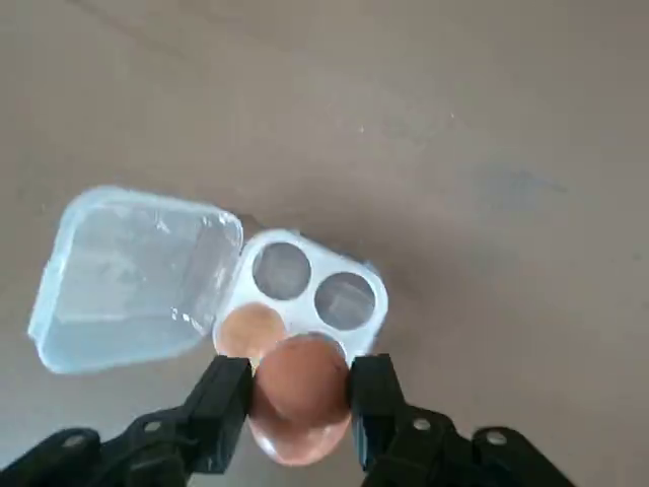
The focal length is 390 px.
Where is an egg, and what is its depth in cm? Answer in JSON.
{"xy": [300, 408], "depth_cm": 12.1}
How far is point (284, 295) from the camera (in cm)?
27.0
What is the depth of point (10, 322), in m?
0.328
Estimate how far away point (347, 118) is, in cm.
27.0
